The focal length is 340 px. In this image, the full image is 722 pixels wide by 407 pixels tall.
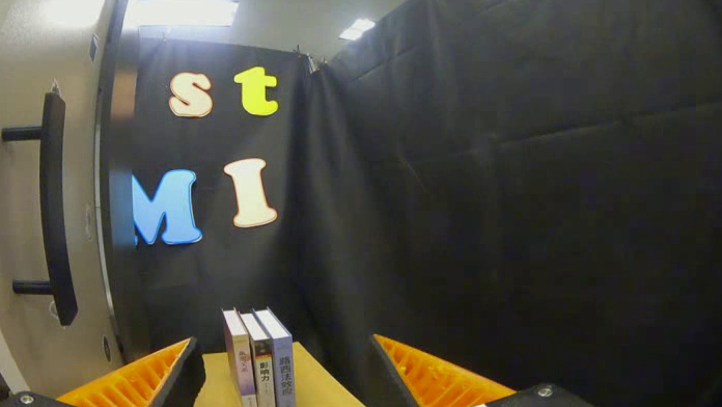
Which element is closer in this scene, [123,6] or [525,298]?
[123,6]

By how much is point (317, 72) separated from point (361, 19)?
1.632 meters

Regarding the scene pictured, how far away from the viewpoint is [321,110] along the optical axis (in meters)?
1.188

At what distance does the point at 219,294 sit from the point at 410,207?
2.113 ft

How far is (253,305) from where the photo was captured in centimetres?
98.6

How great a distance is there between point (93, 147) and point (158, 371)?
1.256 feet

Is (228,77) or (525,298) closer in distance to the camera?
(525,298)

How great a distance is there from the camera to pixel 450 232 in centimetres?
75.9

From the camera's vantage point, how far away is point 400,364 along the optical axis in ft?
0.393

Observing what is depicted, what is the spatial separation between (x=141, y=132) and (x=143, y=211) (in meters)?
0.296

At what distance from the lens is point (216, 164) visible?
3.312ft

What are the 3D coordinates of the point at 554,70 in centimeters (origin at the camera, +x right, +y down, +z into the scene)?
(38.8, -27.2, 51.3)

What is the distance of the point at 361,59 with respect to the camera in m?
1.013

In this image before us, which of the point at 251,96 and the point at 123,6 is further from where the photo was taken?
the point at 251,96

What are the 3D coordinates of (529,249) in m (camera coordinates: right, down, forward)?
(0.337, 0.102, 0.595)

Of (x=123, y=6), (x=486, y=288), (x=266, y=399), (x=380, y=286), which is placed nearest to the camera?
(x=123, y=6)

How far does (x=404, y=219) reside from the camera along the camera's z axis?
2.913ft

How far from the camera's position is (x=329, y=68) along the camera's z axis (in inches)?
46.64

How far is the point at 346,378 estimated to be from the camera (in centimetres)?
95.5

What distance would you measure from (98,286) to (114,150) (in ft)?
0.743

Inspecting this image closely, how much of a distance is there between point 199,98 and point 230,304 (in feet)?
2.647

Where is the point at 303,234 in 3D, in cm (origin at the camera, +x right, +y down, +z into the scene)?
(-19.2, 11.9, 111.3)

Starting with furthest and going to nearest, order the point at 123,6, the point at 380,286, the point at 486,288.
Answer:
the point at 380,286 → the point at 486,288 → the point at 123,6
